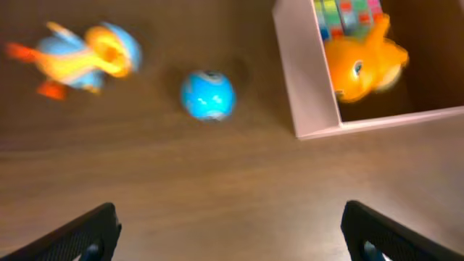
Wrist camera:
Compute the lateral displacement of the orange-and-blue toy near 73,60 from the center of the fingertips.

7.0 inches to the left.

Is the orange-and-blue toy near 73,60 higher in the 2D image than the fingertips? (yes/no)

Yes.

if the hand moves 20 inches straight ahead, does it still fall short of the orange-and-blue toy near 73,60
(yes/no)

No.

